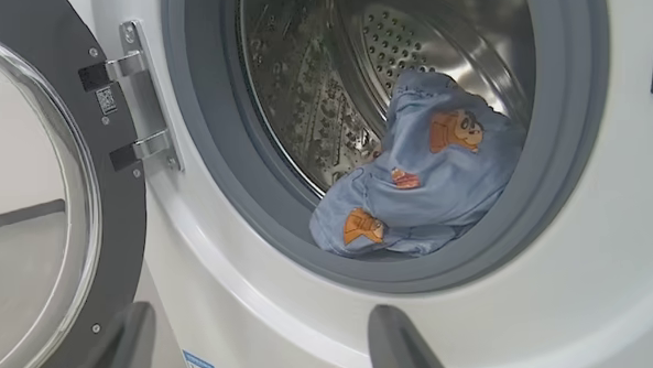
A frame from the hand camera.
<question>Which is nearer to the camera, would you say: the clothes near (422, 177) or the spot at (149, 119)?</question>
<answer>That's the clothes near (422, 177).</answer>
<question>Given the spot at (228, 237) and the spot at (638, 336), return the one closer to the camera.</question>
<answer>The spot at (638, 336), I think.</answer>
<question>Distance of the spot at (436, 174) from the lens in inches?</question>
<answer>It's roughly 16.7 in from the lens.</answer>
